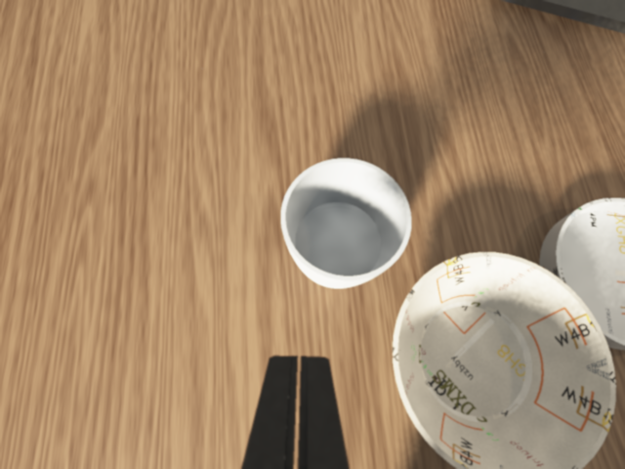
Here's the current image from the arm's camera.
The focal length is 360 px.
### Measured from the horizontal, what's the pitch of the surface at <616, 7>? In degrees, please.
~0 degrees.

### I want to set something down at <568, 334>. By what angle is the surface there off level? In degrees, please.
~57 degrees.

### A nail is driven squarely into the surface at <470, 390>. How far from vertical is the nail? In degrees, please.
~0 degrees.

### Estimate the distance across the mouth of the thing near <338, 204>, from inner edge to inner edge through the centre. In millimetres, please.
~49 millimeters.

